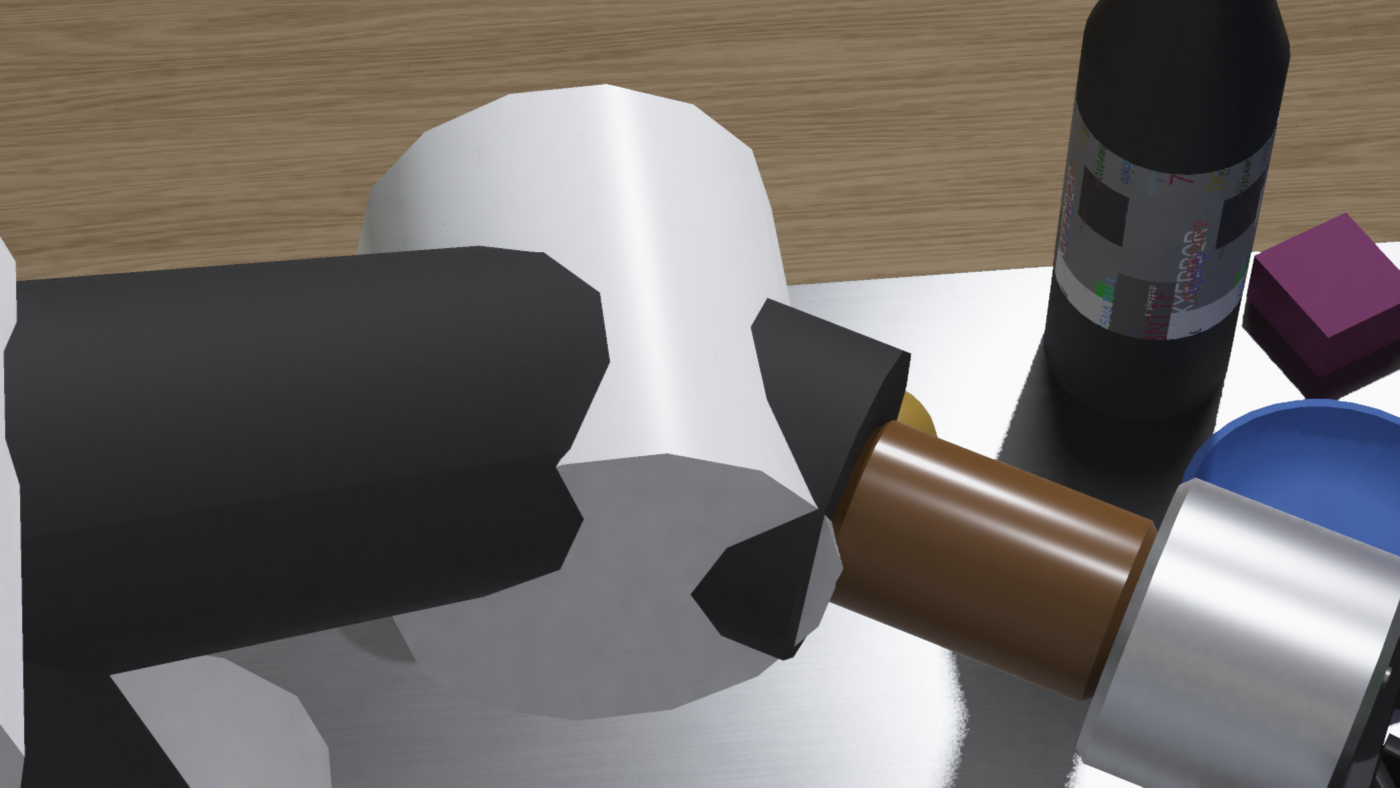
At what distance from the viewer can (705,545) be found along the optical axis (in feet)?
2.719

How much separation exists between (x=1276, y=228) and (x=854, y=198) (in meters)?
0.256

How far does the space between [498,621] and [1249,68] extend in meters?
0.290

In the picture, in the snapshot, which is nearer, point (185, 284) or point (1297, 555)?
point (185, 284)

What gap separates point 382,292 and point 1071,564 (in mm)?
182

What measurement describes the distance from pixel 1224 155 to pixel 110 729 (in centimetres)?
42.0

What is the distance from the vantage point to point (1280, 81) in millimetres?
998

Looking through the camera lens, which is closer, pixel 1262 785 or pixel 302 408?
pixel 302 408

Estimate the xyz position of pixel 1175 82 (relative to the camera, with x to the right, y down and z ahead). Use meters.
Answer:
(0.135, -0.088, 0.984)

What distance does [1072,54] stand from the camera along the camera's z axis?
2.193 m

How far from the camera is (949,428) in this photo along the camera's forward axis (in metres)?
1.094

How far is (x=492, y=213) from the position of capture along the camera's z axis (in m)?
0.850

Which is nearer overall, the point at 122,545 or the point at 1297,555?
the point at 122,545

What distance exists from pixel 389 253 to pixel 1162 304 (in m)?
0.318

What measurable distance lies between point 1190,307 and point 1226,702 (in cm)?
26.4

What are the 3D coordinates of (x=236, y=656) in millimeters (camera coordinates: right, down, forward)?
(-139, 78, 1038)

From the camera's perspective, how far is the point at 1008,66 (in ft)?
7.172

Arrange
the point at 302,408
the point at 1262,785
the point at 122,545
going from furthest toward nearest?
the point at 1262,785, the point at 302,408, the point at 122,545

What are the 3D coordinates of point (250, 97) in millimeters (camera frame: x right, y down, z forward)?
(-280, -185, 2165)

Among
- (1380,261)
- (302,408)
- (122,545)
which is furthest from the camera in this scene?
(1380,261)

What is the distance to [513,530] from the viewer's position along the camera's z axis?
0.792 meters

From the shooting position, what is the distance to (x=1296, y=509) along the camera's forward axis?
3.511 ft

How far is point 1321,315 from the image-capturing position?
3.601ft
